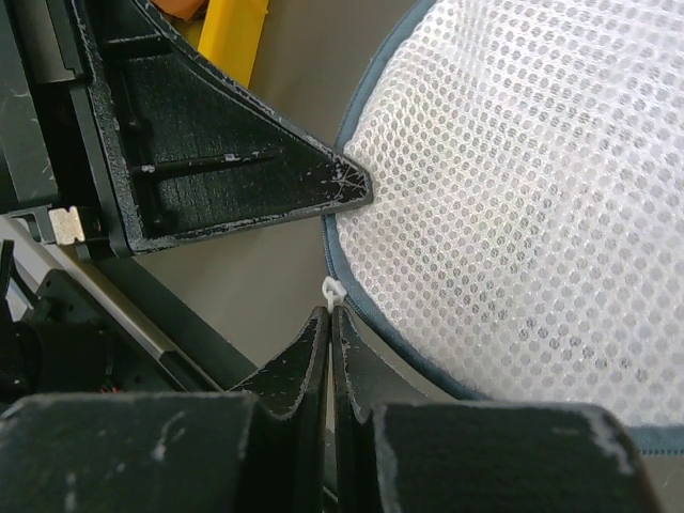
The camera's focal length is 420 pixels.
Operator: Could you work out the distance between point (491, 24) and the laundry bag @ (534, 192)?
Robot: roughly 2.4 inches
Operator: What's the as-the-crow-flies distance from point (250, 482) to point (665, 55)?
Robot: roughly 5.6 inches
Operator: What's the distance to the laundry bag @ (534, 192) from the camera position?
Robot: roughly 4.8 inches
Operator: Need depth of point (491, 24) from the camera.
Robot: roughly 5.4 inches
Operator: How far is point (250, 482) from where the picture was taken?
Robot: roughly 1.2 inches
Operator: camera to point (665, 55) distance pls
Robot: roughly 4.4 inches
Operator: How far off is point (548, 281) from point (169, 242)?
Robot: roughly 4.5 inches
